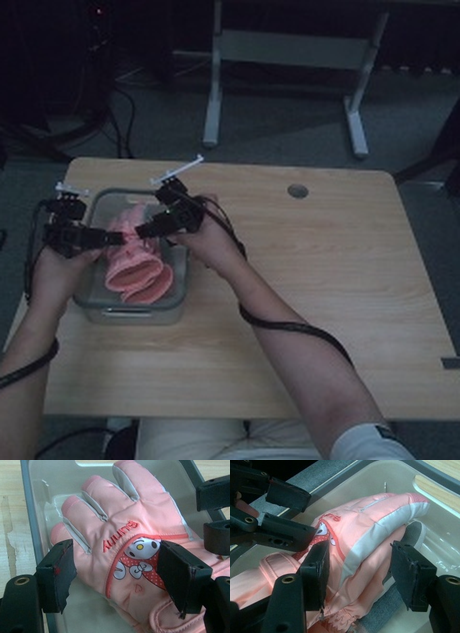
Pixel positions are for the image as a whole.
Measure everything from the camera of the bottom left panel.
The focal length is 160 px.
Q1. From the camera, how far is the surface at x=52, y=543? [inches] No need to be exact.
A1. 5 in

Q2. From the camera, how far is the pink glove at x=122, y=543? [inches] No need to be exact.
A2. 4 in

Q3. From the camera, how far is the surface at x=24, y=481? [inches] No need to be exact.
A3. 5 in

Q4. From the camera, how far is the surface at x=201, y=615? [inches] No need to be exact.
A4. 3 in

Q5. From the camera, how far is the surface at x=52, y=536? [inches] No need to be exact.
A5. 5 in

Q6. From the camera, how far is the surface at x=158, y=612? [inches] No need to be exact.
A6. 3 in

